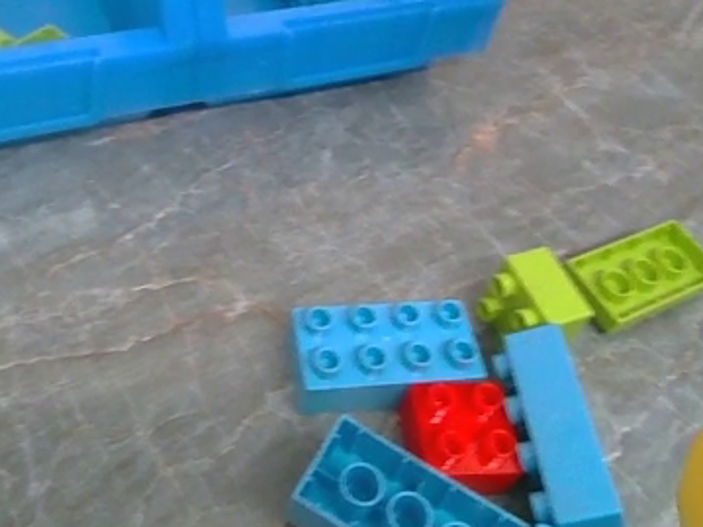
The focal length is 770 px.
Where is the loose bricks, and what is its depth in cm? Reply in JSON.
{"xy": [455, 431], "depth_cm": 24.8}
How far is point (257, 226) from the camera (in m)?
0.318
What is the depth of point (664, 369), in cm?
29.9
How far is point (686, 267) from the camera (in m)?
0.319
